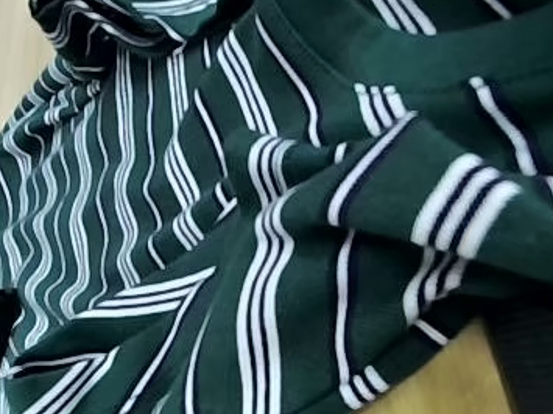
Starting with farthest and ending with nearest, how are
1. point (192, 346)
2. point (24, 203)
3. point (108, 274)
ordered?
1. point (24, 203)
2. point (108, 274)
3. point (192, 346)

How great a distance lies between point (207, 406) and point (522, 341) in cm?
7.3

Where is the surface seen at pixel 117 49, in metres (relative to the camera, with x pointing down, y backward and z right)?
(-0.079, -0.243, -0.080)

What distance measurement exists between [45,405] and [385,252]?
0.131m

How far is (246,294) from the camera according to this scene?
0.113m

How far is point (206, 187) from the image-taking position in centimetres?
16.8

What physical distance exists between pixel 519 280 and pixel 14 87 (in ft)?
1.240

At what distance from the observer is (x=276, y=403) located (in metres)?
0.107

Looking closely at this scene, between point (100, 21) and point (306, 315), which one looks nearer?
point (306, 315)

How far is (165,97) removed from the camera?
0.685 ft

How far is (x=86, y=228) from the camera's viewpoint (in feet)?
0.691

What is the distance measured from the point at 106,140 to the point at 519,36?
17.8cm

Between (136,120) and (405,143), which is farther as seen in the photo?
(136,120)

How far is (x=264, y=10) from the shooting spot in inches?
6.50

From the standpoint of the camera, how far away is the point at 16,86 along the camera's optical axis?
354 millimetres

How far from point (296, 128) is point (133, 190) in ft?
0.292

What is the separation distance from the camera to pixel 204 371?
117 millimetres

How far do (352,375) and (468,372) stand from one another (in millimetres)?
24

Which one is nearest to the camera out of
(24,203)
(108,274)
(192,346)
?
(192,346)

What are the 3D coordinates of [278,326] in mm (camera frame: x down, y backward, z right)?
(27, -105, 1)

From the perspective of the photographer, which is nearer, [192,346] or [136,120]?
[192,346]

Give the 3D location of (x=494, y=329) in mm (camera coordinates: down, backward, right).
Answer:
(22, -87, 38)

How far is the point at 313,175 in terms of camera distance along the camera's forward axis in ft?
0.379
